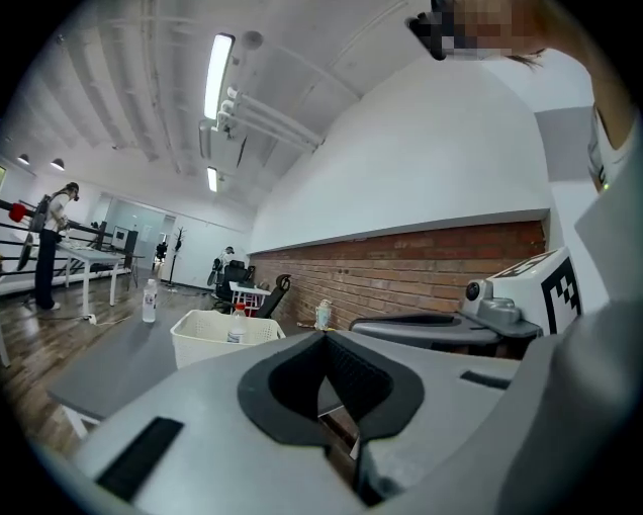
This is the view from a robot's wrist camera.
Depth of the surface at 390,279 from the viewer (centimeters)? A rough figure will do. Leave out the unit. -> 81
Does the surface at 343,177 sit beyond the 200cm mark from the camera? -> No.
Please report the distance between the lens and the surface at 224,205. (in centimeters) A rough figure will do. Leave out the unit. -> 448
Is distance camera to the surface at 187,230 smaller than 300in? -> Yes.
